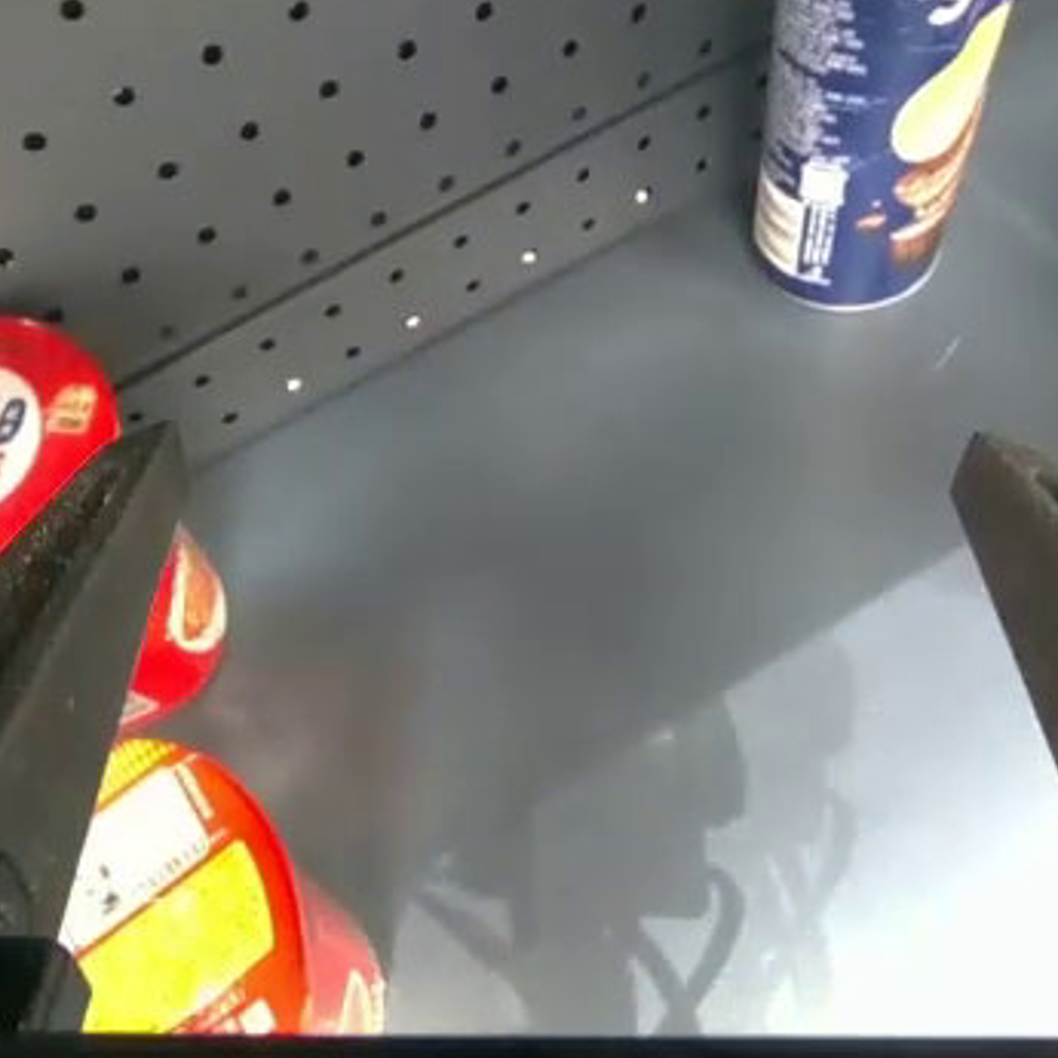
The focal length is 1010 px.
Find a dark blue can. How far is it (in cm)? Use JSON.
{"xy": [890, 16], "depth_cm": 25.2}
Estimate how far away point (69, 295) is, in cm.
28.4
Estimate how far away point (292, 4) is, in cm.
25.6
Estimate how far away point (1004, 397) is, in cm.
33.1
